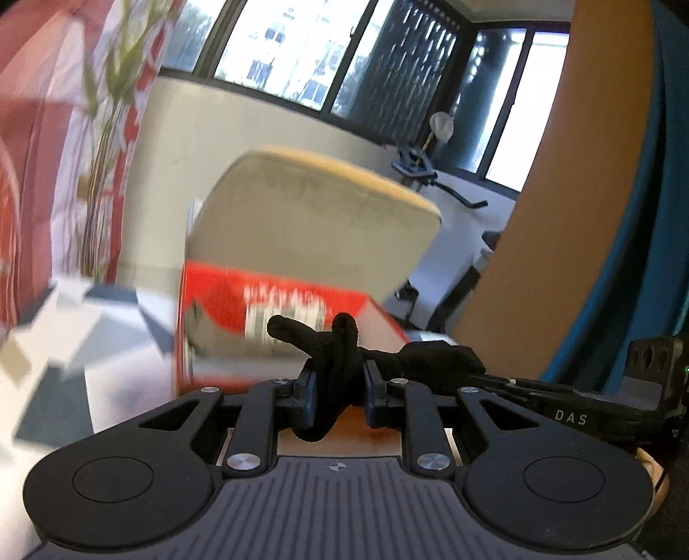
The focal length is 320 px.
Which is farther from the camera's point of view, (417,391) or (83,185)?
(83,185)

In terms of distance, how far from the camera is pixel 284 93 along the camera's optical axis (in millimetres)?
1528

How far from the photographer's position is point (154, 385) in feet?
1.150

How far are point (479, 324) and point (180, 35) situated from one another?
189.0 cm

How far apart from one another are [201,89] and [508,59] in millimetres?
1868

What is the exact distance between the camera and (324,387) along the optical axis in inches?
5.06

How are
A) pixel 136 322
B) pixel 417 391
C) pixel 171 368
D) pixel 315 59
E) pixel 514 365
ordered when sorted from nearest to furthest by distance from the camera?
pixel 417 391
pixel 171 368
pixel 136 322
pixel 514 365
pixel 315 59

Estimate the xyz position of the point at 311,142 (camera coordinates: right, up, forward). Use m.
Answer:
(-0.155, 0.806, 1.622)

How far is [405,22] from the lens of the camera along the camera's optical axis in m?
1.538

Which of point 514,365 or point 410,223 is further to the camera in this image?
point 514,365

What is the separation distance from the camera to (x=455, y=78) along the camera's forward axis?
5.904 feet

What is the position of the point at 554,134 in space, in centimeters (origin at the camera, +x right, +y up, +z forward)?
(56.2, 41.0, 63.0)

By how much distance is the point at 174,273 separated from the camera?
1.607 metres

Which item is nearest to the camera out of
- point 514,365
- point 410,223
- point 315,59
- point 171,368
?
point 171,368

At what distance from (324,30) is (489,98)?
1.096 m

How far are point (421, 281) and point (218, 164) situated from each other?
1144mm

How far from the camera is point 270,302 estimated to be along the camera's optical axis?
1.560 feet

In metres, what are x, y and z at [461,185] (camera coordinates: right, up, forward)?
(0.661, 0.575, 1.597)

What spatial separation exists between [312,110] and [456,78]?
110.3 cm

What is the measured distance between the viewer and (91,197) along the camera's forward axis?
509mm

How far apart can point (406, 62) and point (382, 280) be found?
1.831 metres

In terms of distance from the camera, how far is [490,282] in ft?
2.630
